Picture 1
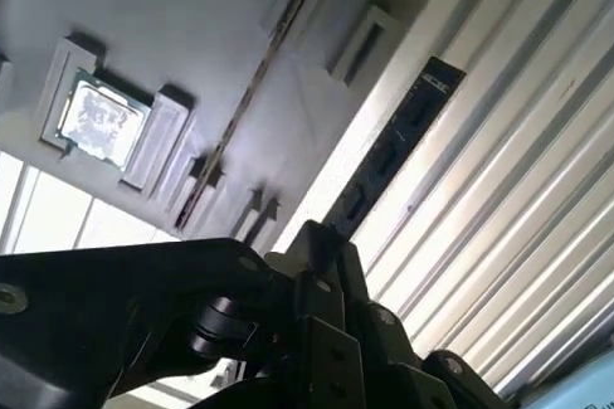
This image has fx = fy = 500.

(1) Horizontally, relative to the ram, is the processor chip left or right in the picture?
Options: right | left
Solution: left
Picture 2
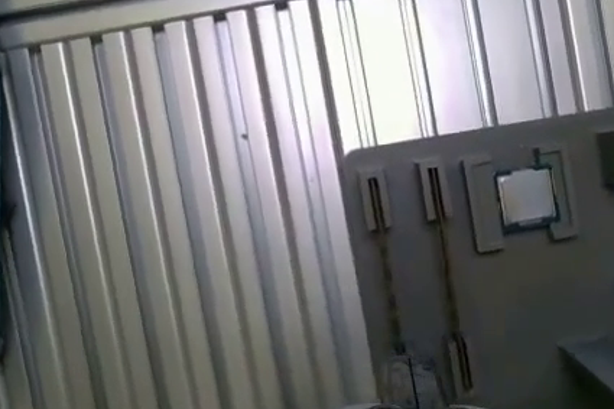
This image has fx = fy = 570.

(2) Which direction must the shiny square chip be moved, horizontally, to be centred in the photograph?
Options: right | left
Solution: left
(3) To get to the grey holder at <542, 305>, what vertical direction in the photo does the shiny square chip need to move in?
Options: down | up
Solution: down
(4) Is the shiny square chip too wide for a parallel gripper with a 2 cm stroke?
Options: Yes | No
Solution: Yes
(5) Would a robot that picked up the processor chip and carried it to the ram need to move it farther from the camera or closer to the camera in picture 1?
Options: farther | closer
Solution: closer
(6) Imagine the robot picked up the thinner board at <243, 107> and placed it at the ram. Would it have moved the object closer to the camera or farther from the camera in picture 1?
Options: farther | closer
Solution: closer
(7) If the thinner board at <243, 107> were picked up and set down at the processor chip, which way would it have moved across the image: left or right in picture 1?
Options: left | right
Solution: left
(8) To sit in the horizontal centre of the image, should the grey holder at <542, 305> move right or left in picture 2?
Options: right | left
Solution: left
